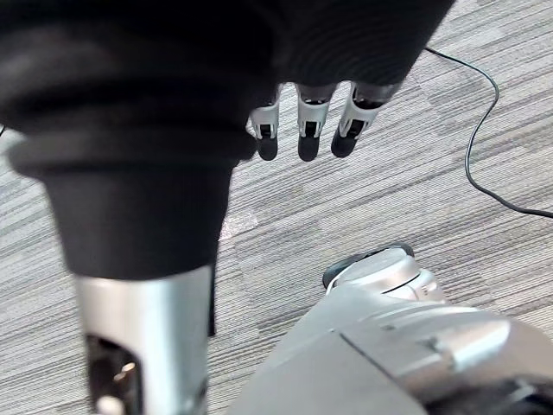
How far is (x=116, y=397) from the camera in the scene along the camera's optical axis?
0.319 feet

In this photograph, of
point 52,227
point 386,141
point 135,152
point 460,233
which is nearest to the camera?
point 135,152

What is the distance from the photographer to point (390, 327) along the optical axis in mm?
154

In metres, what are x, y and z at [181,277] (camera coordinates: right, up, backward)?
(-0.033, -0.022, -0.098)

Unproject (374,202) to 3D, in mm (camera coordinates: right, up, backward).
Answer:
(240, 33, -596)

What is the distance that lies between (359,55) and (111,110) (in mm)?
66

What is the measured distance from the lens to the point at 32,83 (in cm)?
6.4

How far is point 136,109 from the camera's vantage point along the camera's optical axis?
7.2cm

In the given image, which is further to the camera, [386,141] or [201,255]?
[386,141]

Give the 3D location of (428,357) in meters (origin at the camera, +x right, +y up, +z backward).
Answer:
(0.072, -0.064, -0.118)

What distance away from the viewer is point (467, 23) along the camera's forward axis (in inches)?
25.46

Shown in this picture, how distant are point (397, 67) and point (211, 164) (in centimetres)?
6.1

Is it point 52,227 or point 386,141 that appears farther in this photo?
point 52,227

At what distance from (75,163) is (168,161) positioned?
25 millimetres

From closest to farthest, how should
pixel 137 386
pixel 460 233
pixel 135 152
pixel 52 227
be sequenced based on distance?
pixel 135 152
pixel 137 386
pixel 460 233
pixel 52 227

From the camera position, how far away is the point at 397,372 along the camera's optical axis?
112 millimetres

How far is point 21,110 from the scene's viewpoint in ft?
0.22

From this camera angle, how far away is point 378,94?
10.4 centimetres

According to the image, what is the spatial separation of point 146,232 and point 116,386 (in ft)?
0.20

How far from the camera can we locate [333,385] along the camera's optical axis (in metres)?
0.12

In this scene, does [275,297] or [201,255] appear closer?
[201,255]

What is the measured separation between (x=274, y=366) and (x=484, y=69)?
808 mm

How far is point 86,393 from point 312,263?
659 millimetres
